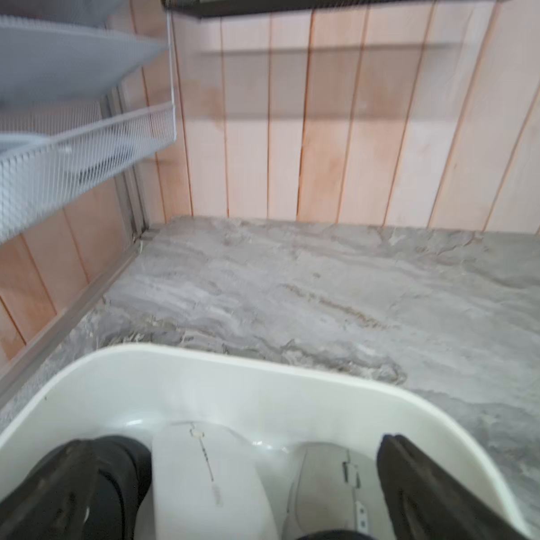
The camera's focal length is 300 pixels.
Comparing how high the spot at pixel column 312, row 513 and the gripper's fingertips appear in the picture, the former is lower.
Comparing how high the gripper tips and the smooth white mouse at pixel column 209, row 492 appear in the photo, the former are higher.
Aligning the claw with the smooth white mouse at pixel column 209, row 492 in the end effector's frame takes 13 mm left and 71 mm down.
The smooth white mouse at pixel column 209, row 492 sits 151 mm from the camera.
